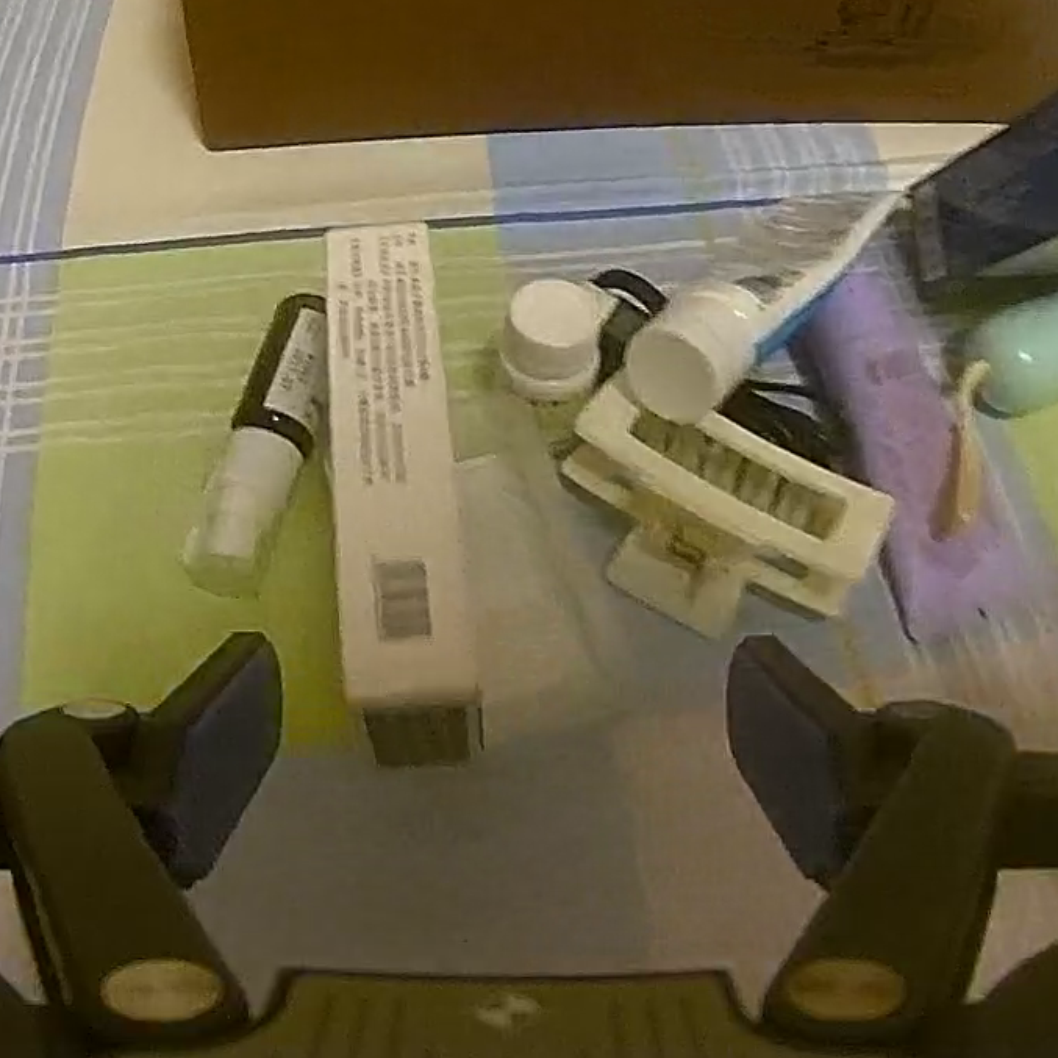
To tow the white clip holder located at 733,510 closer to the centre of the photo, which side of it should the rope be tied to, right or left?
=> Left.
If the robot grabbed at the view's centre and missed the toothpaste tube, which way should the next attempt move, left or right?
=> Right.
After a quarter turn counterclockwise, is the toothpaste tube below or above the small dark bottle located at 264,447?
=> Above.
